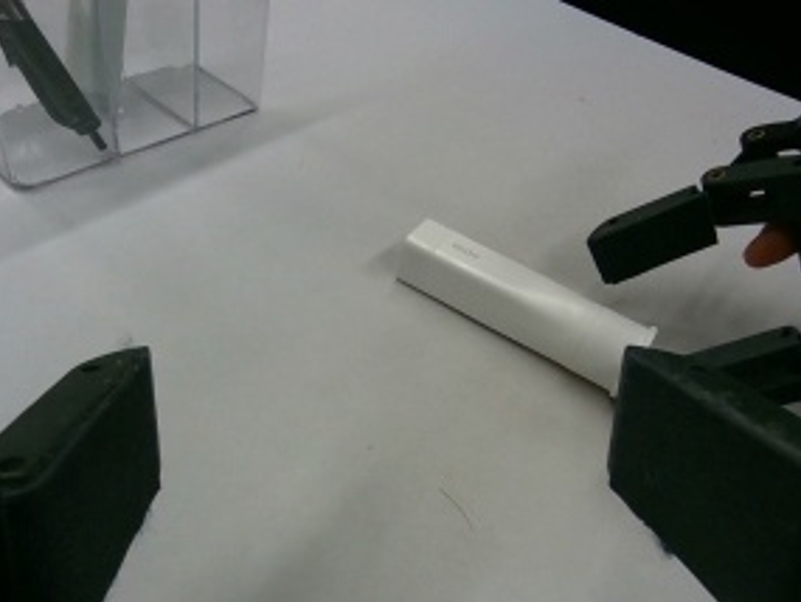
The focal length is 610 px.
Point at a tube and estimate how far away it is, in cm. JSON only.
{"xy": [521, 299], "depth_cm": 20.7}
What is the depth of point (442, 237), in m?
0.222
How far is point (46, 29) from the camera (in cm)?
20.1
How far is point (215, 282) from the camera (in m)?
0.217
